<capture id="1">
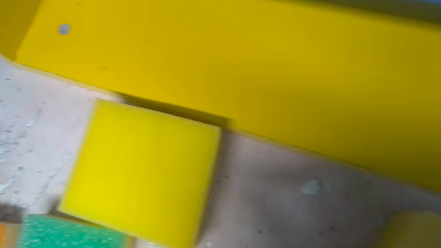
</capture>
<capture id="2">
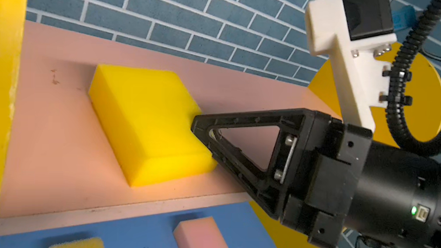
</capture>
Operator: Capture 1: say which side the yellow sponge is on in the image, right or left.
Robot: left
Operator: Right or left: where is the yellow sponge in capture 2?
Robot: left
